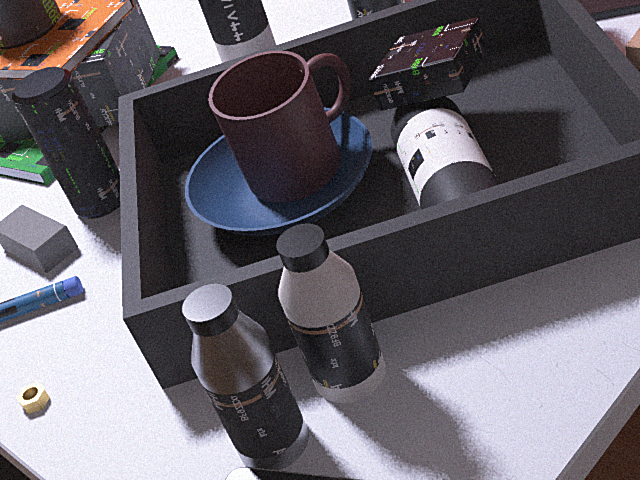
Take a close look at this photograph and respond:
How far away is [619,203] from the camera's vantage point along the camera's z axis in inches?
26.94

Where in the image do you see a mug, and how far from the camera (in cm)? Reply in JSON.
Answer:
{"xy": [283, 135], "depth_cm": 77.6}

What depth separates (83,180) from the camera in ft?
2.863

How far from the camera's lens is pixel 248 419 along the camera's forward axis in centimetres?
60.5

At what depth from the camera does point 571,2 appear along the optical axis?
0.822 m

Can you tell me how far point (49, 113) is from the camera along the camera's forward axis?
32.56 inches

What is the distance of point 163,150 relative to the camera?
932 mm

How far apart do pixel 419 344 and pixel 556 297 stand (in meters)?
0.100

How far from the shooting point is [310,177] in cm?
81.2

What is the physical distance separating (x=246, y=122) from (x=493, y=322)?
0.796ft

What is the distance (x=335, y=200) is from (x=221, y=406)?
0.224 m

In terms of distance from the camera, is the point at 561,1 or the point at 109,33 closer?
the point at 561,1

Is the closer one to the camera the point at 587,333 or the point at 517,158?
the point at 587,333

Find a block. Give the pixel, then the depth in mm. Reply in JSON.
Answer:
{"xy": [36, 238], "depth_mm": 859}

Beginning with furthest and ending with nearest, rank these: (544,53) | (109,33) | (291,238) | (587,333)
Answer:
(109,33)
(544,53)
(587,333)
(291,238)

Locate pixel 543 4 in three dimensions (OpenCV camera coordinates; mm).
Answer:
(197, -207, 878)

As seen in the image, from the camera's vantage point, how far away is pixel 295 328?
2.069 feet

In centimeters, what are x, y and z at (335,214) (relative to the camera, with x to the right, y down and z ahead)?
(1.3, -2.1, 81.3)

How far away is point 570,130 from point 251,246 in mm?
277
